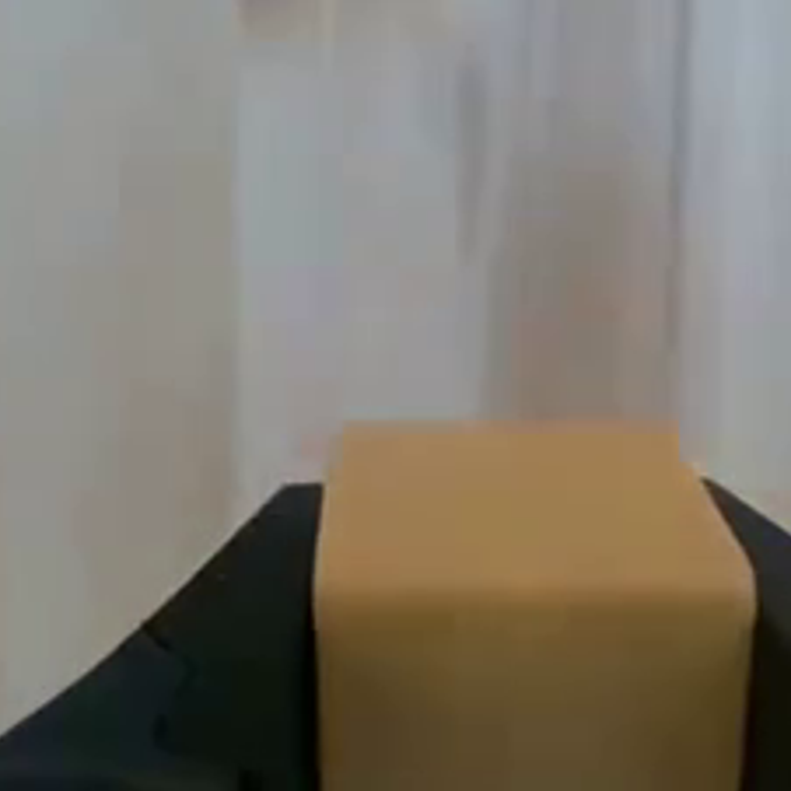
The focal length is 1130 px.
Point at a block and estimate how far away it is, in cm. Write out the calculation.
Pixel: (533, 582)
Endpoints: (320, 666), (747, 666)
Span in pixels = 747 - 320 = 427 px
Real span ≈ 2.9 cm
Depth = focal length * real span / span in pixels = 1130 * 2.9 / 427 = 7.7 cm
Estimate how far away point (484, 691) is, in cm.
7.6
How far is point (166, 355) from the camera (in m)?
0.202
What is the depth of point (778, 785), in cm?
7.0
